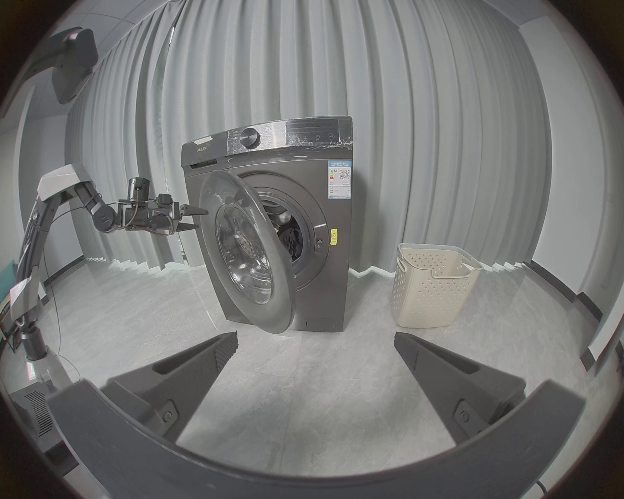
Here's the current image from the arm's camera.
### Which is at less depth: the basket at pixel (x=431, y=293) or pixel (x=436, y=122)?
The basket at pixel (x=431, y=293).

### Which is at less depth: pixel (x=366, y=121) or pixel (x=438, y=236)?
Pixel (x=366, y=121).

### Which is at less depth: pixel (x=412, y=157) or pixel (x=421, y=242)?
Pixel (x=412, y=157).

### Is pixel (x=442, y=218) in excess of 200 cm from the lens?
No.

### How far away from the viewer does pixel (x=461, y=207) sit in cm?
Around 93.4 cm.

### What is the distance between pixel (x=421, y=242) and the basket at pixel (x=431, y=293), measured point to point in cm?
Around 57.2 cm.

